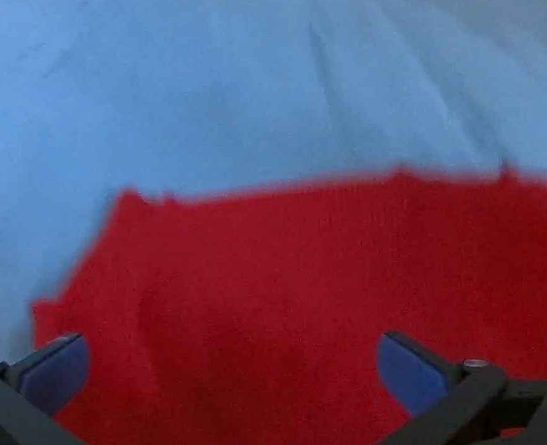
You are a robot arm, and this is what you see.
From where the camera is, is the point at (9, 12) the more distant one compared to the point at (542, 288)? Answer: yes
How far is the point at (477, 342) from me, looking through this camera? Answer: 0.192 meters
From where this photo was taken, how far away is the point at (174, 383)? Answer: 0.175 meters
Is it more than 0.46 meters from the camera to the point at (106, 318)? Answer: no
